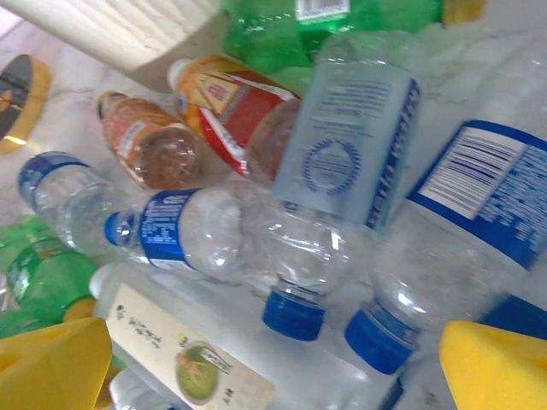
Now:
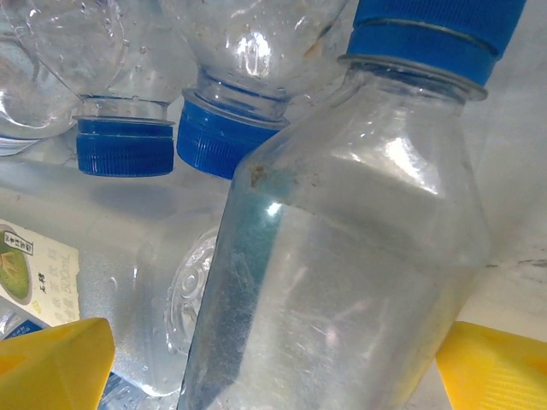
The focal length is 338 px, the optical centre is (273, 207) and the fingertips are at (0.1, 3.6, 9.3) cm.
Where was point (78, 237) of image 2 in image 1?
[278, 377]
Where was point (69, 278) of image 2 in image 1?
[259, 402]
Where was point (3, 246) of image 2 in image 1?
[198, 357]
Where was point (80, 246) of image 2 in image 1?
[279, 385]
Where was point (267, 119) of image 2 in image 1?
[408, 341]
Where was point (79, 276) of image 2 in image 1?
[269, 404]
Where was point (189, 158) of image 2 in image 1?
[359, 351]
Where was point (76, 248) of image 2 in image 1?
[274, 384]
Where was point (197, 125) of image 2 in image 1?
[371, 334]
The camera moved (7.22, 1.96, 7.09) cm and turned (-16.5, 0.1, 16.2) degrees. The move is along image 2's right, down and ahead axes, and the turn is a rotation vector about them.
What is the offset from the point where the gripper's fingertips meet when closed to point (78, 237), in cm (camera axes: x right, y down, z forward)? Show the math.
Same point in image 1: (278, 377)
Lens distortion: small
Corrected for the turn = (278, 377) rotated by (16.5, -0.1, -16.2) degrees = (307, 262)
Disparity in x = 307 - 78 = 229 px
Pixels from centre = 307 - 273 = 34 px
Depth = (focal length × move right - pixels from centre × move ahead) / disparity = (338 × 7.22 - 34 × 7.09) / 229 = (2440.36 - 241.06) / 229 = 2199.3 / 229 = 9.6 cm
Right of the camera = (x - centre x) × depth / focal length = (78 - 273) × 9.6 / 338 = -5.5 cm
Down from the camera = (y - centre y) × depth / focal length = (237 - 207) × 9.6 / 338 = 0.9 cm
From the fingertips = (right, down, depth) - fingertips = (-5.5, 0.9, 9.6) - (0.1, 3.6, 9.3) = (-5.6, -2.7, 0.3) cm
If I closed now, would that point be between the fingertips? no
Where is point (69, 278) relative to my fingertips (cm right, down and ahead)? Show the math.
Same point in image 1: (259, 402)
Lens distortion: small
Corrected for the turn = (259, 402) rotated by (16.5, -0.1, -16.2) degrees = (296, 286)
Disparity in x = 296 - 69 = 227 px
Pixels from centre = 296 - 273 = 23 px
Depth = (focal length × move right - pixels from centre × move ahead) / disparity = (338 × 7.22 - 23 × 7.09) / 227 = (2440.36 - 163.07) / 227 = 2277.29 / 227 = 10.0 cm
Right of the camera = (x - centre x) × depth / focal length = (69 - 273) × 10.0 / 338 = -6.0 cm
Down from the camera = (y - centre y) × depth / focal length = (278 - 207) × 10.0 / 338 = 2.1 cm
From the fingertips = (right, down, depth) - fingertips = (-6.0, 2.1, 10.0) - (0.1, 3.6, 9.3) = (-6.1, -1.5, 0.7) cm
If I closed now, would that point be between the fingertips? no
